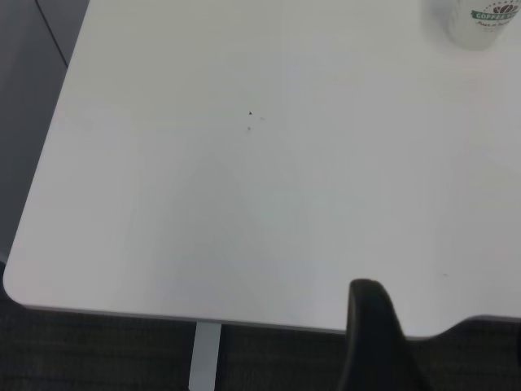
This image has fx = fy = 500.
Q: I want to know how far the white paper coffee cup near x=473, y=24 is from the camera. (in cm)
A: Roughly 56.0 centimeters.
